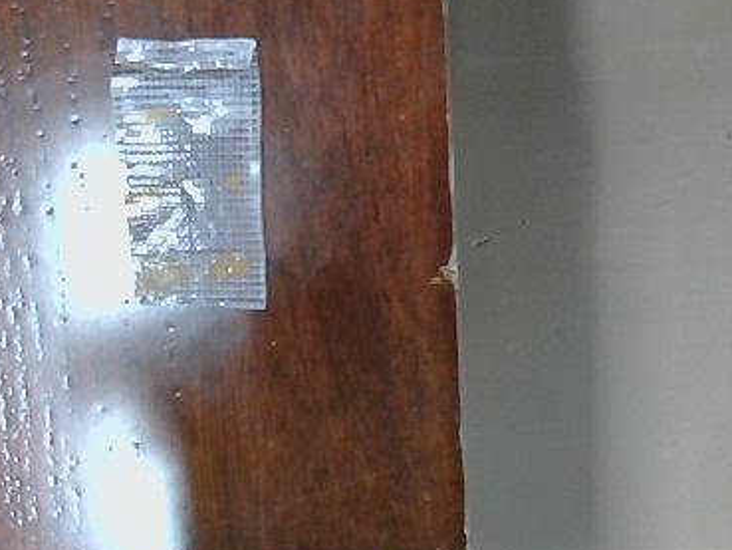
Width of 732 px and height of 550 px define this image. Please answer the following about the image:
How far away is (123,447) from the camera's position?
0.218 metres

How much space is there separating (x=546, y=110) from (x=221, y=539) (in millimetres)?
238

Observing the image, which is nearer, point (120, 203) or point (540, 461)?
point (120, 203)

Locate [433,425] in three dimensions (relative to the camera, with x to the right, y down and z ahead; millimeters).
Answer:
(15, 35, 214)

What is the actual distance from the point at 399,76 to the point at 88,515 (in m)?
0.128

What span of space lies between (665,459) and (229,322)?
11.08 inches

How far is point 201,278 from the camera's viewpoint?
208 mm

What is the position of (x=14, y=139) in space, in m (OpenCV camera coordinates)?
(-0.078, -0.030, 0.203)

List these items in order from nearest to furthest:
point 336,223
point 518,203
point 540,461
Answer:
point 336,223, point 518,203, point 540,461

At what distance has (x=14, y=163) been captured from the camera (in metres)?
0.204

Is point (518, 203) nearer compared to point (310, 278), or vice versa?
point (310, 278)

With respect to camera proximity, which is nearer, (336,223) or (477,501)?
(336,223)

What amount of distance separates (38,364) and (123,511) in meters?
0.041

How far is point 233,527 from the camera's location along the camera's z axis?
0.222 metres

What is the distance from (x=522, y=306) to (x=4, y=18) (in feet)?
0.870

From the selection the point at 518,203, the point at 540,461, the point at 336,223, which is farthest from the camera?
the point at 540,461

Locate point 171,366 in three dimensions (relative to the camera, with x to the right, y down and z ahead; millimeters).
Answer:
(-45, 21, 213)

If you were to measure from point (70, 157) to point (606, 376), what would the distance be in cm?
28.2

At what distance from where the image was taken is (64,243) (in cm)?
20.8

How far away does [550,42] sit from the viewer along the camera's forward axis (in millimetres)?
381

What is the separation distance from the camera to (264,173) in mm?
202

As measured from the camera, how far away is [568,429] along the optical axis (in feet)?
1.384

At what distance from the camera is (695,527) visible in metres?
0.434
